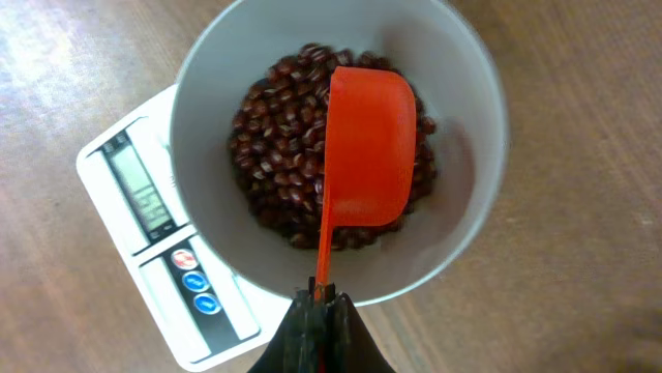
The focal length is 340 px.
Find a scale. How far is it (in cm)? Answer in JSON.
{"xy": [217, 315], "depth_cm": 19.2}
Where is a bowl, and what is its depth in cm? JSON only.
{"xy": [412, 30], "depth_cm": 12.9}
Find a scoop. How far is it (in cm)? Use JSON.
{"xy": [370, 115], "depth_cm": 11.6}
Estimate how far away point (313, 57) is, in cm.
15.4
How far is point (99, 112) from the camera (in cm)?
21.9
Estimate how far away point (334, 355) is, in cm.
6.2
